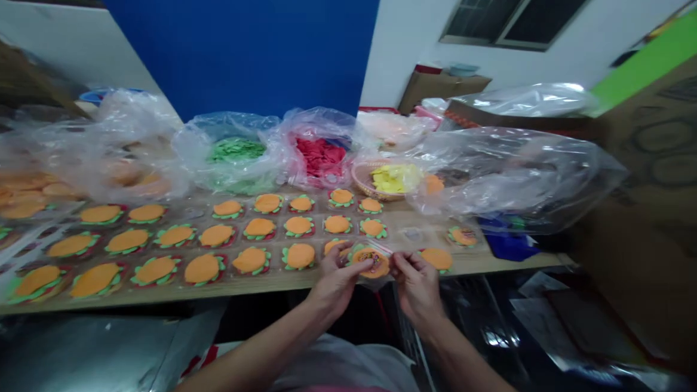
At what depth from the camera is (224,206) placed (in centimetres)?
34.0

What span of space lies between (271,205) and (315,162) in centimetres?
17.4

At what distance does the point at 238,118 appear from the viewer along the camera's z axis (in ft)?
1.182

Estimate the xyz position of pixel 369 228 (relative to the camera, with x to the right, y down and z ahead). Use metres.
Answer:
(0.039, 0.081, 0.367)

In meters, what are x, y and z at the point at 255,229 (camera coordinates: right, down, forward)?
(-0.172, 0.082, 0.337)

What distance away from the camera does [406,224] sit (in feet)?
1.344

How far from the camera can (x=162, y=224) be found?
0.310 metres

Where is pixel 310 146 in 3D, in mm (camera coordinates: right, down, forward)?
(-96, -163, 450)

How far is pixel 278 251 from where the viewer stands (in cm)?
32.8

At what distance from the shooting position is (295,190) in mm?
380

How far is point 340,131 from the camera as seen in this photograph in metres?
0.411

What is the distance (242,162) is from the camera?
354 millimetres

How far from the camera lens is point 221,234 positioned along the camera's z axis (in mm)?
325

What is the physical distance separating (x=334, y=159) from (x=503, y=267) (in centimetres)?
43.3

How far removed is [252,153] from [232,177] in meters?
0.076

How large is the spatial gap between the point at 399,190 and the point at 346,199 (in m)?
0.131

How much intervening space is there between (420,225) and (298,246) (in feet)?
0.832

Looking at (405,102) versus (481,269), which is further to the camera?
(405,102)

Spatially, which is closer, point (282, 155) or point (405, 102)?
point (282, 155)

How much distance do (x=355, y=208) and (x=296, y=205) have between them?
121mm
